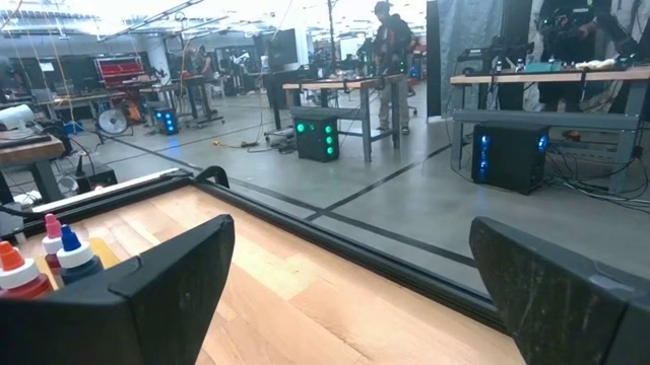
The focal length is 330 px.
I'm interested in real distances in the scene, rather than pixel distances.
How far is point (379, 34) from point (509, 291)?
140.09 inches

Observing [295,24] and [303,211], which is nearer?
[303,211]

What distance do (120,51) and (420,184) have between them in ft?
14.69

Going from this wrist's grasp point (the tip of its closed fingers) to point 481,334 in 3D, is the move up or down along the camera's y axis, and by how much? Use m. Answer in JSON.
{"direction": "down", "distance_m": 0.116}

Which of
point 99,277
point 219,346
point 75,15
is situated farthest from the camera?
point 75,15

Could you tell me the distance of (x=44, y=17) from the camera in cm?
403.9

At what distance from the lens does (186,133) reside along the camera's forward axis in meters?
4.99

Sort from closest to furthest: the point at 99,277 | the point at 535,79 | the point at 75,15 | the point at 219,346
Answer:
the point at 99,277, the point at 219,346, the point at 535,79, the point at 75,15

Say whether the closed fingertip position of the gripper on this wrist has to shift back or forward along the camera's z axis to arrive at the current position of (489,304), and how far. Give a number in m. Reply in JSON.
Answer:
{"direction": "forward", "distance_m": 0.194}

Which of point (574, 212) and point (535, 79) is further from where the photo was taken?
point (535, 79)

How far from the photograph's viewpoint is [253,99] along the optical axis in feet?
16.96

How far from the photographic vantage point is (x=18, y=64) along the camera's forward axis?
3983mm

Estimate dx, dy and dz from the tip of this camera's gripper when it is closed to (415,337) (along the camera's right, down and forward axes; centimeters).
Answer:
(7.2, 12.1, 18.5)

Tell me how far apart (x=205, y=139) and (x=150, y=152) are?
0.77 meters

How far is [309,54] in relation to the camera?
159.23 inches

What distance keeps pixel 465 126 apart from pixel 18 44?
5211 millimetres

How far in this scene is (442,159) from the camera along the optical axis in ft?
10.56

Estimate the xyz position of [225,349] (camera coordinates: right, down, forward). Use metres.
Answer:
(-0.092, 0.156, 0.305)

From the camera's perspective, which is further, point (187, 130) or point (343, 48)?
point (187, 130)

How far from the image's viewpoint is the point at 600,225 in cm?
186.8

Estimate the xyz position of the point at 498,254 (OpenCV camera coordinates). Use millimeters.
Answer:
(49, 21, 93)

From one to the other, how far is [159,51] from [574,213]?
5.22 metres

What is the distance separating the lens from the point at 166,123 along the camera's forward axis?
4962 mm

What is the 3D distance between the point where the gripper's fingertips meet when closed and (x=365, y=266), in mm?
304

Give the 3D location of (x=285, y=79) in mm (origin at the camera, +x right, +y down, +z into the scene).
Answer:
(-411, -1111, 3535)

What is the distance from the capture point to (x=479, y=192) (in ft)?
8.06

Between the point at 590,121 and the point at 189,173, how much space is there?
2.55 meters
